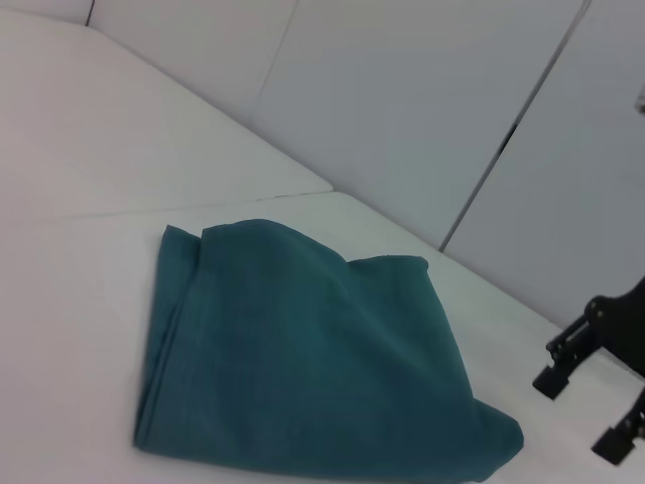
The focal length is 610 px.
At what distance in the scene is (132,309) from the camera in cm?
43.6

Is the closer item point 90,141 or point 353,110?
point 90,141

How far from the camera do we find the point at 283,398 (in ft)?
1.346

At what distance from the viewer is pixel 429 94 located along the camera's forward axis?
2.799 feet

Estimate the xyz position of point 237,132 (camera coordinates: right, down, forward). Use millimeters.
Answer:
(-123, -177, 964)

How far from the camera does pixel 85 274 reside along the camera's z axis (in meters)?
0.447

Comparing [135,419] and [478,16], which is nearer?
[135,419]

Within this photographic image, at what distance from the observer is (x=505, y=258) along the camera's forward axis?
0.829 metres

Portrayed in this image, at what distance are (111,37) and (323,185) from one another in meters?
0.522

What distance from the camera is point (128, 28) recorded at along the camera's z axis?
1.108 m

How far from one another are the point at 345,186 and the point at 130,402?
2.054ft

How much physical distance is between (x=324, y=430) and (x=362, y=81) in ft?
2.034

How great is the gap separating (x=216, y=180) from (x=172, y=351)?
1.181ft

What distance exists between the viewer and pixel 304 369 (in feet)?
1.458

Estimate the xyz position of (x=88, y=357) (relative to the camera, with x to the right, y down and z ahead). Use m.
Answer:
(-0.137, 0.068, 0.373)

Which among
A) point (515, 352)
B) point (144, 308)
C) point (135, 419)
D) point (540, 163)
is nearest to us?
point (135, 419)

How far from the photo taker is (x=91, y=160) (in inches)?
24.81

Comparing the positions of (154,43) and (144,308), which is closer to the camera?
(144,308)

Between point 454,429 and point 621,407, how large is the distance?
0.995ft

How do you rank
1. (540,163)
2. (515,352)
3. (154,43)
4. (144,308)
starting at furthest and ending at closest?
(154,43)
(540,163)
(515,352)
(144,308)

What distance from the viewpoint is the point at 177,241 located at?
548 mm

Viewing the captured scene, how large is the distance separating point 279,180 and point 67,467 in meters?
0.578

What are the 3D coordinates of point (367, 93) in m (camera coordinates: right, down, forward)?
(0.075, -0.223, 0.899)
